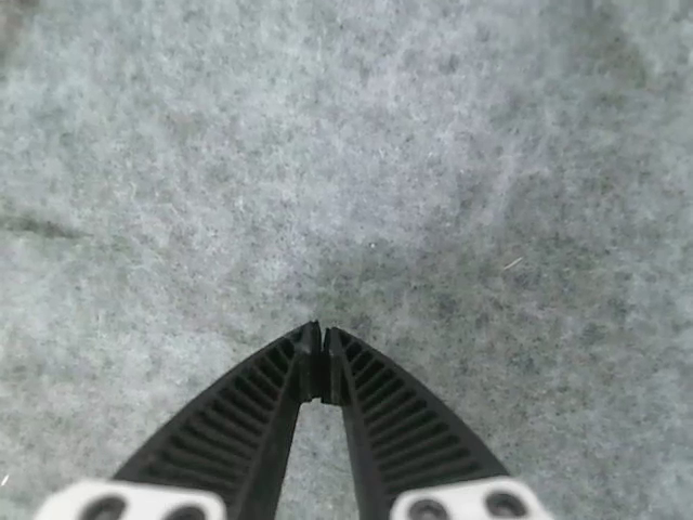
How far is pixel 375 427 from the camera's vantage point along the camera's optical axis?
93 millimetres

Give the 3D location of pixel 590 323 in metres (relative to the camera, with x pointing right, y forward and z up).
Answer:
(0.064, 0.128, -0.018)

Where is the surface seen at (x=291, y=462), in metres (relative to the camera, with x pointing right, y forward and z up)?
(-0.013, 0.130, -0.054)

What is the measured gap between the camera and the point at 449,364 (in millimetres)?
128

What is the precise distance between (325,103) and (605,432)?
112 millimetres

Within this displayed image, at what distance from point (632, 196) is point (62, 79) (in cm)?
15.1

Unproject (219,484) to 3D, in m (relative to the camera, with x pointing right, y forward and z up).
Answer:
(-0.019, 0.078, -0.036)

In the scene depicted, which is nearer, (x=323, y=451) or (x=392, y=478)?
(x=392, y=478)

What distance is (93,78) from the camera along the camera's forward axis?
5.10 inches

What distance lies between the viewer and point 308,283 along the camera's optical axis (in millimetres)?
129

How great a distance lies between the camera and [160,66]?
5.08 inches

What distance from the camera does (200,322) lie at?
13.0cm

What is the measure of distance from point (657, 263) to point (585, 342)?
2.8 cm

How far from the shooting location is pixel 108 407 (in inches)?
5.14

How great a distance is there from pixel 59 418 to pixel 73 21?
105 mm

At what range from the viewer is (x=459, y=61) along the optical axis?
0.127 metres

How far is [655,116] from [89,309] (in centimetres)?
15.5

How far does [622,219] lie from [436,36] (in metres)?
0.067

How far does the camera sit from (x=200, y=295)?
13.0cm

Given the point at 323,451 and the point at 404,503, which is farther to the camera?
the point at 323,451
